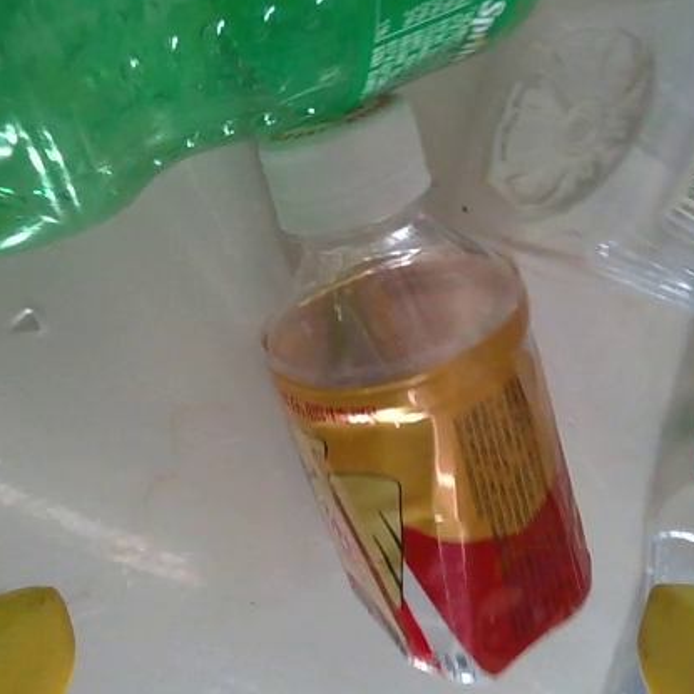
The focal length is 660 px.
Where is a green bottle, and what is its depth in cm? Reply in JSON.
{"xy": [142, 74], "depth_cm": 8.6}
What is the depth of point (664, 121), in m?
0.125
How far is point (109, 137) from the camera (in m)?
0.089
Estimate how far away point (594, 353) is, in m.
0.220
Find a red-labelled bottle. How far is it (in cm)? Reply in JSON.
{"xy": [433, 475], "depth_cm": 12.7}
